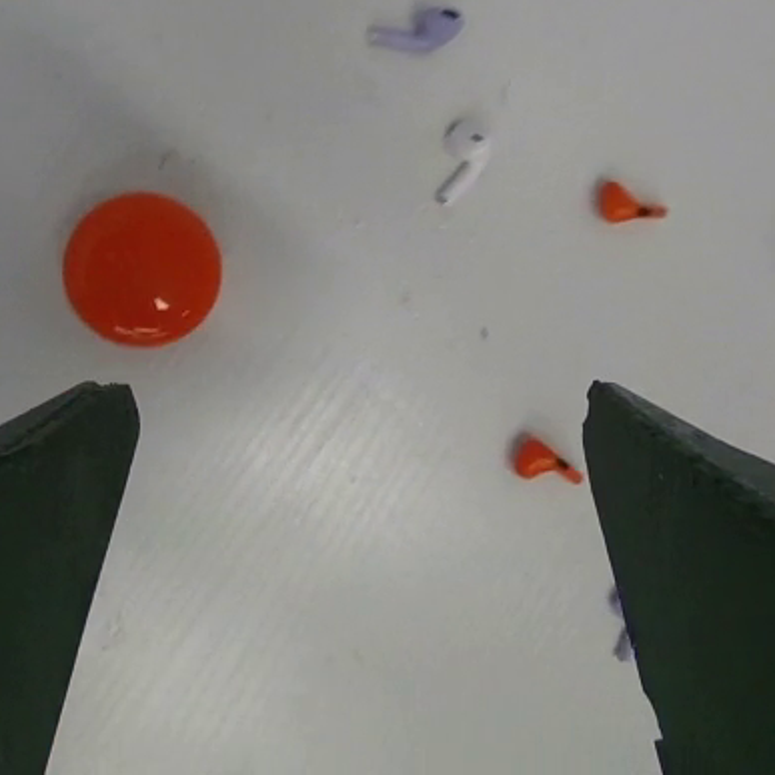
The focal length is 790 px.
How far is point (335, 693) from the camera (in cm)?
29.1
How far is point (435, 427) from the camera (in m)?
0.296
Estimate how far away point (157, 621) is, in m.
0.269
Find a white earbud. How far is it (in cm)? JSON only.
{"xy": [467, 143], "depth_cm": 28.8}
